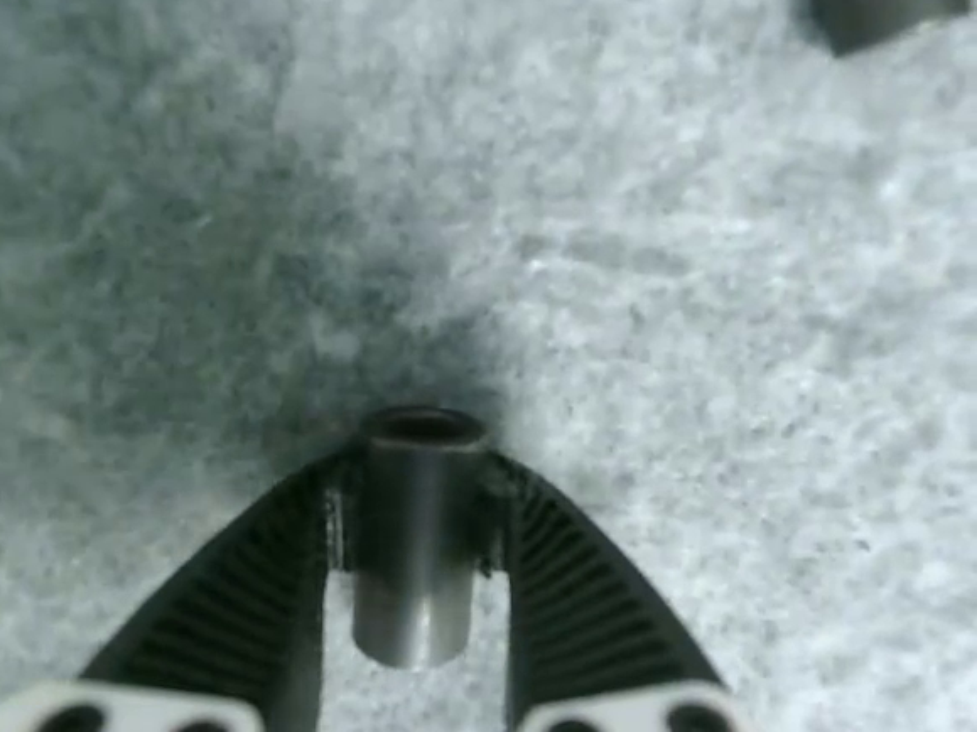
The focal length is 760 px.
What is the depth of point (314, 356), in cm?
11.5
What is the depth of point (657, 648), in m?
0.082
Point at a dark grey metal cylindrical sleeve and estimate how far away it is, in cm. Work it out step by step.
Position in the image: (424, 454)
Endpoints: (408, 667), (426, 409)
Size in the image = √((426 − 408)² + (667 − 409)²) = 259 px
Real size ≈ 3.5 cm
Distance = focal length × real size / size in the image = 760 × 3.5 / 259 = 10.3 cm
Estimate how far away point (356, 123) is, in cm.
11.2
